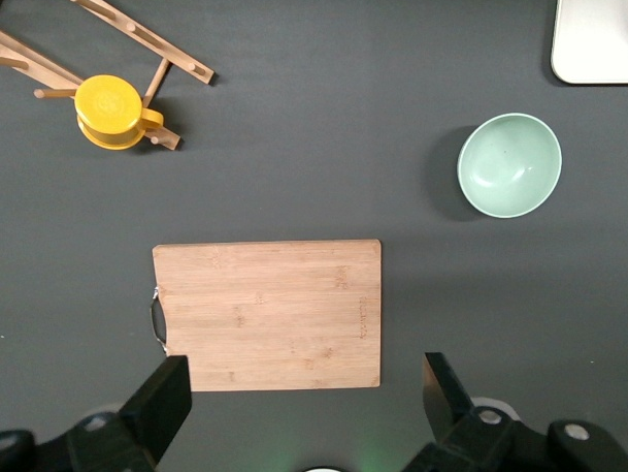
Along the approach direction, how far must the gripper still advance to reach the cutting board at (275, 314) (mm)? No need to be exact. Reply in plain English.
Looking down the gripper's axis, the fingertips are behind the cutting board at (275, 314) by 424 millimetres.
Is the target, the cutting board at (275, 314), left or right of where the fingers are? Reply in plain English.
Relative to my fingers, the cutting board at (275, 314) is on my left.
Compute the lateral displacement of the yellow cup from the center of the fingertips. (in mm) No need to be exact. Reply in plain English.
The lateral offset of the yellow cup from the gripper fingertips is 235 millimetres left.
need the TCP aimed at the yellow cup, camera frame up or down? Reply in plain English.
Judging by the wrist camera, the tool tip reaches alignment with the yellow cup by moving up.
